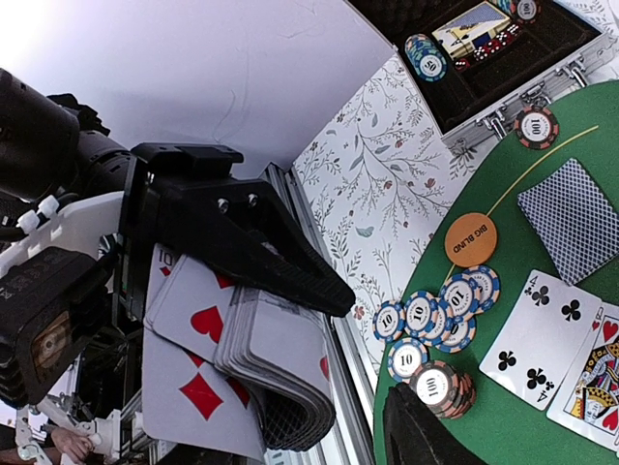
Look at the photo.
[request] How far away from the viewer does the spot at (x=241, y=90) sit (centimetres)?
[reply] 51.8 centimetres
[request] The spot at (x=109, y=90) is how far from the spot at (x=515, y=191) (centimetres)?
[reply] 59.5 centimetres
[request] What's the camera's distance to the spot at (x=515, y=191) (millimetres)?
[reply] 238 millimetres
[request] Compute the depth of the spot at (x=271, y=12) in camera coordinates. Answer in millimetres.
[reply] 439 millimetres
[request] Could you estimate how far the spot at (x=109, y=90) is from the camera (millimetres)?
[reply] 455 millimetres
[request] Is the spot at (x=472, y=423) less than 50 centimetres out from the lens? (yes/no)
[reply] yes
